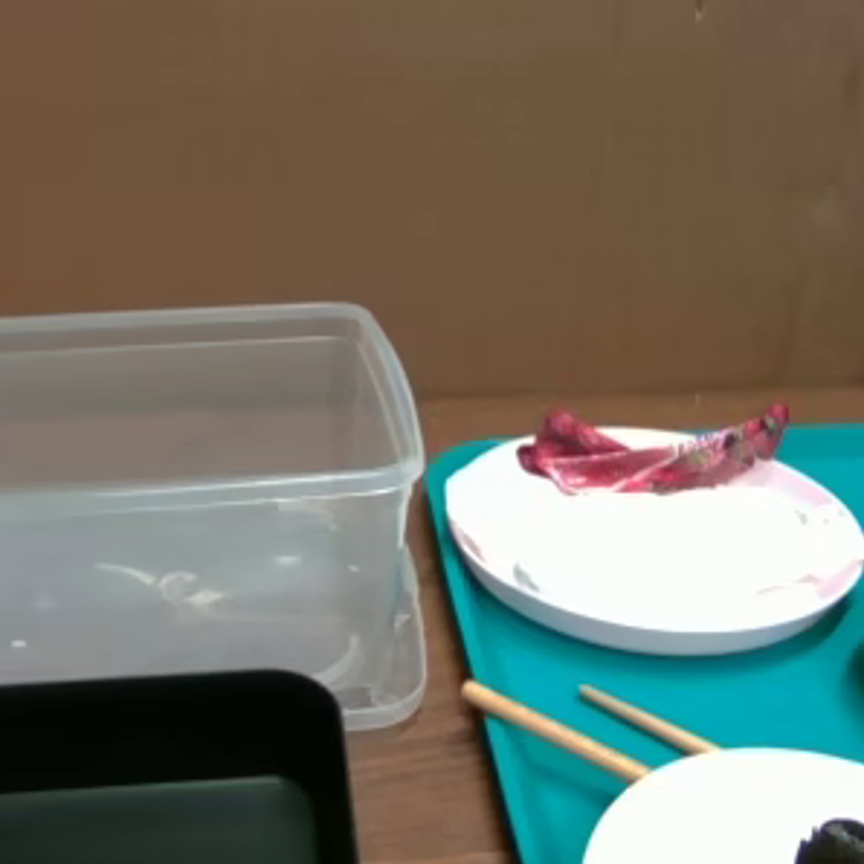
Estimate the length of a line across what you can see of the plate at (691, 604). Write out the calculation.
True span ≈ 17.3 cm
Opposite edges: (454, 534), (859, 571)
Apparent span = √((859 - 454)² + (571 - 534)²) = 407 px
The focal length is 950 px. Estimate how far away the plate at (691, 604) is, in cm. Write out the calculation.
Distance from the camera = focal length × true span / apparent span = 950 × 17.3 / 407 = 40.4 cm
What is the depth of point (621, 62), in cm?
52.8
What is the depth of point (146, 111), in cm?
53.5
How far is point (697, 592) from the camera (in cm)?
40.7
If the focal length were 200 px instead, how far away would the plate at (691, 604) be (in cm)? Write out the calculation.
Distance from the camera = focal length × true span / apparent span = 200 × 17.3 / 407 = 8.5 cm
